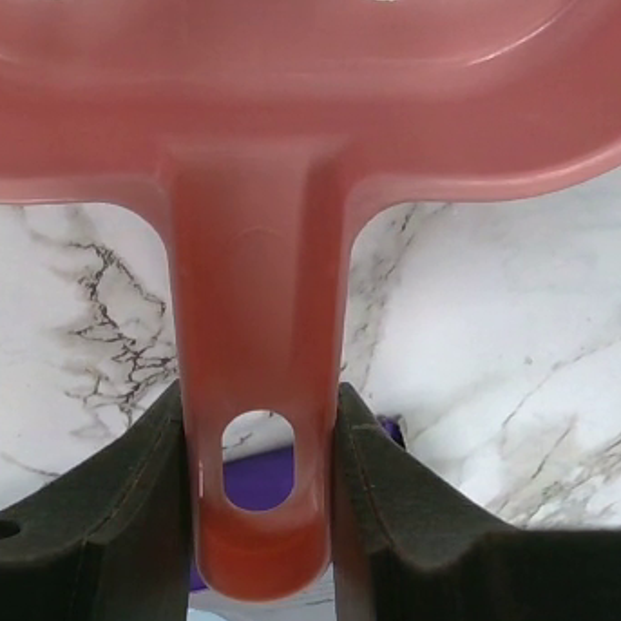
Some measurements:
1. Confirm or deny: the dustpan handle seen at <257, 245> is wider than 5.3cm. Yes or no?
No
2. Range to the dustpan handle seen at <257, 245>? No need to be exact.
Close to 10cm.
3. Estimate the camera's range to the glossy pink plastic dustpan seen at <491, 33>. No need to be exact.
Roughly 12cm.
